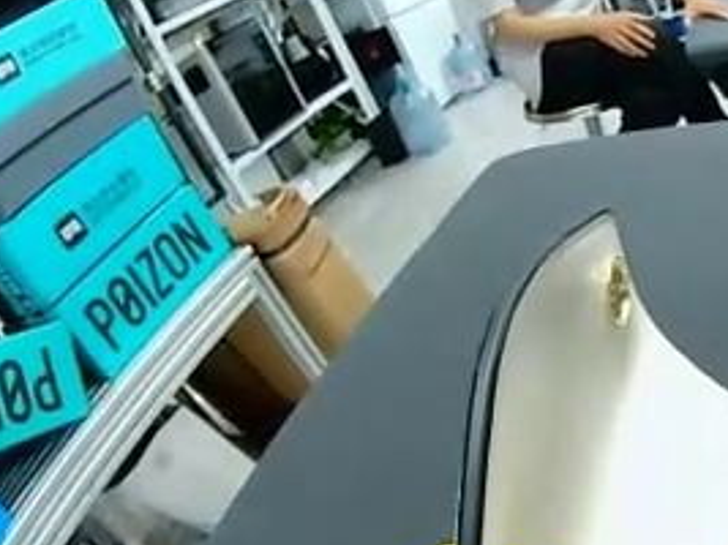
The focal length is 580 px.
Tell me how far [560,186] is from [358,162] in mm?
3377

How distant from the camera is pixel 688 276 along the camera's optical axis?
1.282ft

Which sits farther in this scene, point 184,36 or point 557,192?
point 184,36

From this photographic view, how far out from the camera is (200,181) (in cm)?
269.4

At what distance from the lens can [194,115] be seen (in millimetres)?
2737

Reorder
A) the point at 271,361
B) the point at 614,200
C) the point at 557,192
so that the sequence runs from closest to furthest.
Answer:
the point at 614,200, the point at 557,192, the point at 271,361

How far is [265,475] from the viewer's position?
0.452 metres

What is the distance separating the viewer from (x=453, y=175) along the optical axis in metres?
3.048

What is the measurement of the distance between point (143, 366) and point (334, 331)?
39.4 cm

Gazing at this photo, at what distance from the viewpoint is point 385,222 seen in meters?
2.947

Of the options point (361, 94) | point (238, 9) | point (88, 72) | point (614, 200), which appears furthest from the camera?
point (361, 94)

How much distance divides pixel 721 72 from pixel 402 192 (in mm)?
2429

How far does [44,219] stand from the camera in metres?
0.805

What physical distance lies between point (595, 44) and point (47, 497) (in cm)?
142.3

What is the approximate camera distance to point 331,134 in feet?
12.650

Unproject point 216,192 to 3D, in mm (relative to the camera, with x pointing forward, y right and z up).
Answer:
(2835, -747, 412)

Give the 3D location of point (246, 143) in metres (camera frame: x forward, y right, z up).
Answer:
(3.071, -0.653, 0.709)

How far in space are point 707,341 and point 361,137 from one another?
12.084 feet

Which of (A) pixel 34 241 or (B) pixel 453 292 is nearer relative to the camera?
(B) pixel 453 292

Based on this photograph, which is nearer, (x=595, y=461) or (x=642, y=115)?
(x=595, y=461)

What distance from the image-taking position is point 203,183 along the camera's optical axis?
2693 millimetres

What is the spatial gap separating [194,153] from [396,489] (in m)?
2.684

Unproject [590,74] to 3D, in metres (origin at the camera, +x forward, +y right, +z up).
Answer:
(1.290, 0.532, 0.504)
